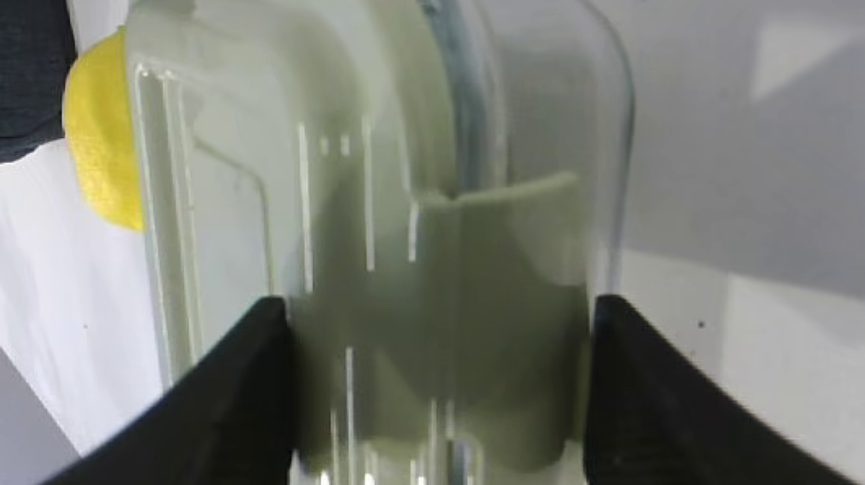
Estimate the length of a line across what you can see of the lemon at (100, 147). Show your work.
True size: about 5.8 cm
Opposite edges: (91, 47), (108, 222)
Size in pixels = sqrt((108 - 91)^2 + (222 - 47)^2) = 176 px
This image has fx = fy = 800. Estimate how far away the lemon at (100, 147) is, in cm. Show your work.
Depth = focal length * true size / size in pixels = 800 * 5.8 / 176 = 26.4 cm
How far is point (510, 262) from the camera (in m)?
0.097
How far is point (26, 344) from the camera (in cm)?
69.4
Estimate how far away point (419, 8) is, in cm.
9.6
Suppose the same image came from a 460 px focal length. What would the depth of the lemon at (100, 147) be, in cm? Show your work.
Depth = focal length * true size / size in pixels = 460 * 5.8 / 176 = 15.2 cm
